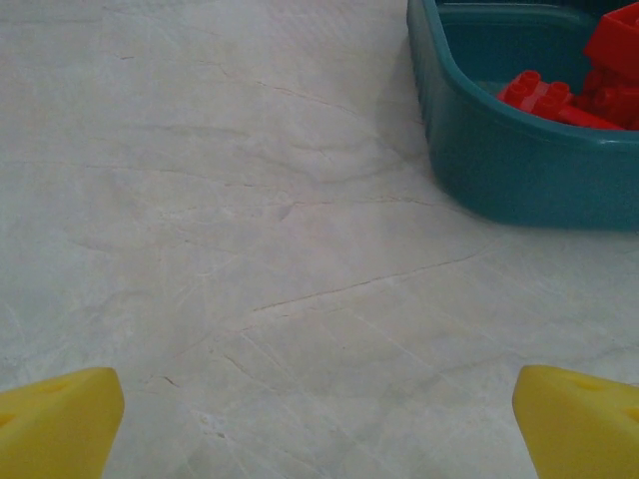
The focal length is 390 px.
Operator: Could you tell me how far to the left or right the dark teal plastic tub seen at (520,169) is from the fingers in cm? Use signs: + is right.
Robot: 7.8
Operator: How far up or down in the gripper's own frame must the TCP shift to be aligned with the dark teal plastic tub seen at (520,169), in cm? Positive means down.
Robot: -3.2
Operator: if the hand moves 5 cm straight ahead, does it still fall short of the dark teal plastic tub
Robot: yep
